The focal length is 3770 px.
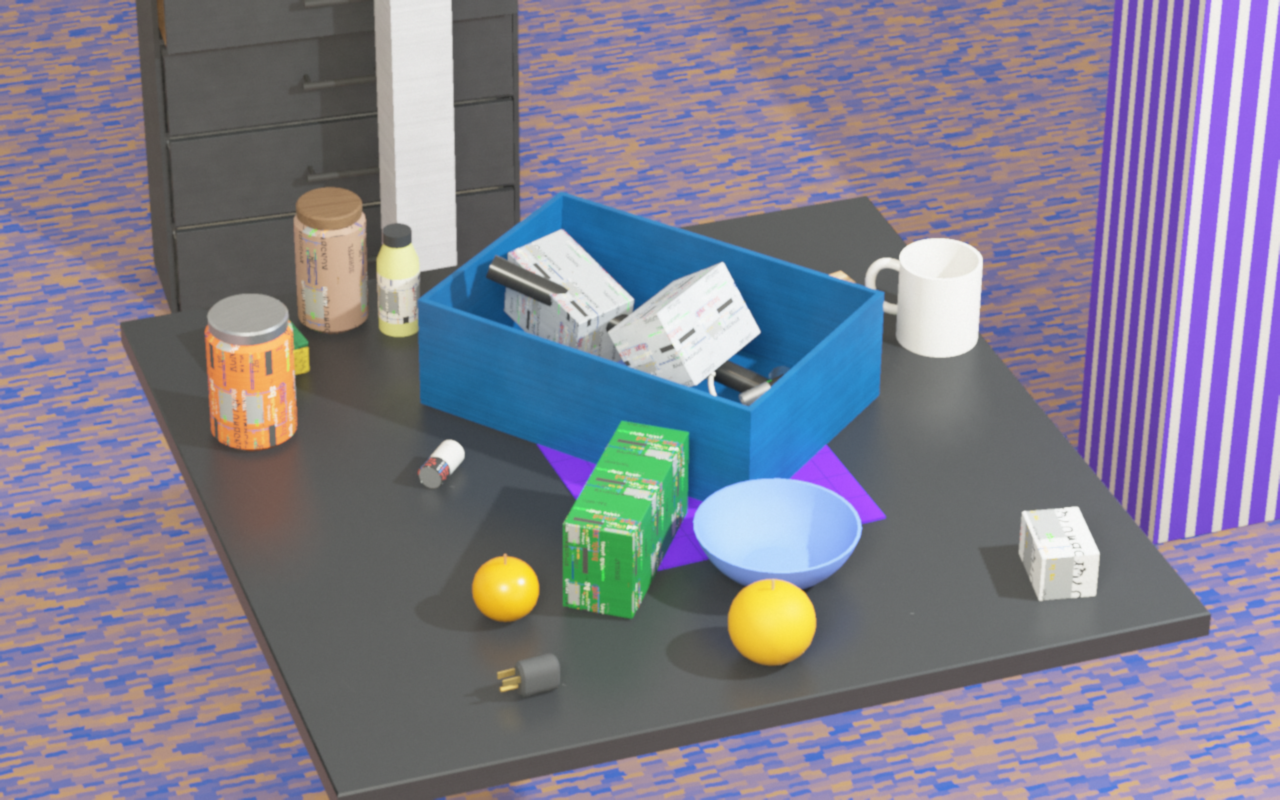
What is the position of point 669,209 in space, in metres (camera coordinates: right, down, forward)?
(0.045, -0.288, 5.703)

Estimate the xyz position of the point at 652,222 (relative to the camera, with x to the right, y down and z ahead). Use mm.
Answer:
(13, -181, 3841)

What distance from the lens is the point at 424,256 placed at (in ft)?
17.33

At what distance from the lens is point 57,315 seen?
542.7 cm

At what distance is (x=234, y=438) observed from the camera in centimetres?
368.8

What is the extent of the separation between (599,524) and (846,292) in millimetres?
456

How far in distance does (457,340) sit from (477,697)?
0.47 meters

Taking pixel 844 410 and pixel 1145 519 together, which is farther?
pixel 1145 519

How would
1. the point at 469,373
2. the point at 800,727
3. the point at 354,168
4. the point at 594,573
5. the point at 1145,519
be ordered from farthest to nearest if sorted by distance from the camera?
the point at 354,168 → the point at 1145,519 → the point at 800,727 → the point at 469,373 → the point at 594,573

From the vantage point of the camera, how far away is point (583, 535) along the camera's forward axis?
134.94 inches

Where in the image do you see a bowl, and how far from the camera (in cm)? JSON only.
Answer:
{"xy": [777, 531], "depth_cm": 356.6}

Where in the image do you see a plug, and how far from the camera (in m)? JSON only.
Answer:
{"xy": [532, 675], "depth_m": 3.345}

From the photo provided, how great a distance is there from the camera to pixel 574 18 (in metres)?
6.24

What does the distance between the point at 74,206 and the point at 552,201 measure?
1.98 meters

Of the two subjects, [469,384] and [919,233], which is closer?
[469,384]

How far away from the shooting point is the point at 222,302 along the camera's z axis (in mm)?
3674

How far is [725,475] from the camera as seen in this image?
11.792 ft

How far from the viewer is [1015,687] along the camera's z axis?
4.69 metres

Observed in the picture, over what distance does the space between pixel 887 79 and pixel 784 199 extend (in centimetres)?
43.5
